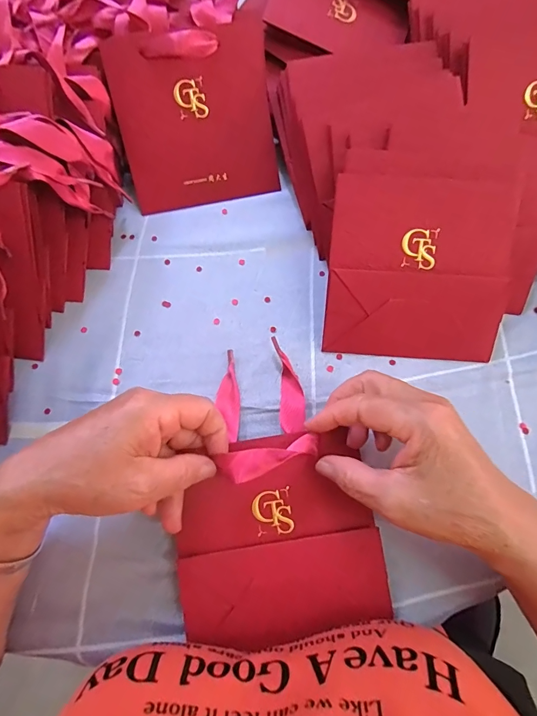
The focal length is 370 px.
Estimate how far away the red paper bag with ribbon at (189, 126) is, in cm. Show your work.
Edge pixels: (133, 33), (167, 211)
Physical size ≈ 16.7 cm
Apparent size = √((167 − 133)² + (211 − 33)²) = 181 px
Depth = focal length × physical size / apparent size = 370 × 16.7 / 181 = 34.1 cm
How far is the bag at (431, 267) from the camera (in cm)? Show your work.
Edge pixels: (328, 261), (507, 274)
Physical size ≈ 14.3 cm
Apparent size = √((507 − 328)² + (274 − 261)²) = 179 px
Depth = focal length × physical size / apparent size = 370 × 14.3 / 179 = 29.6 cm
